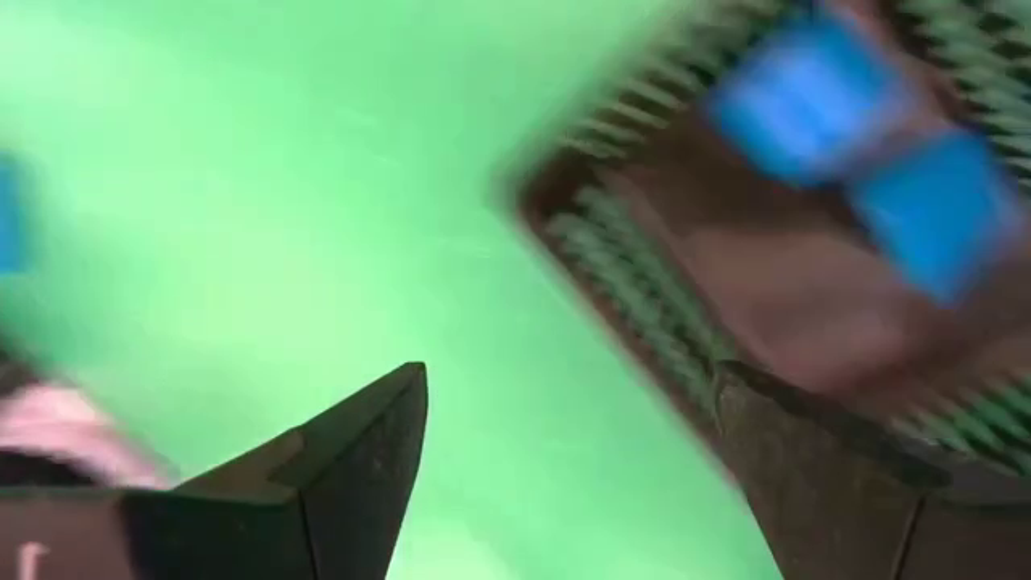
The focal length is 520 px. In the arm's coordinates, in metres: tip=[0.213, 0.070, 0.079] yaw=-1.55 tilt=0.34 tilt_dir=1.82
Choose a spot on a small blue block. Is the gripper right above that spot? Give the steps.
Small blue block: pixel (936, 207)
Spot straight below the gripper: (622, 255)
Offset right in the image ~ 0.077 m
Offset up in the image ~ 0.029 m
Image right, in the arm's axes = (cos(yaw), sin(yaw)) = (cos(-1.55), sin(-1.55)) = (0.021, -1.000)
Image up, in the arm's axes = (-sin(yaw), cos(yaw)) = (1.000, 0.021)
Move = offset right * image right + offset up * image up = 0.077 * (0.021, -1.000) + 0.029 * (1.000, 0.021) = (0.031, -0.076) m
Target = tip + move = (0.213, 0.070) + (0.031, -0.076) = (0.244, -0.006) m
Length of the move = sqrt(0.031**2 + (-0.076)**2) = 0.082 m
Lined up (within 0.02 m)? 0.082 >= 0.02, so no
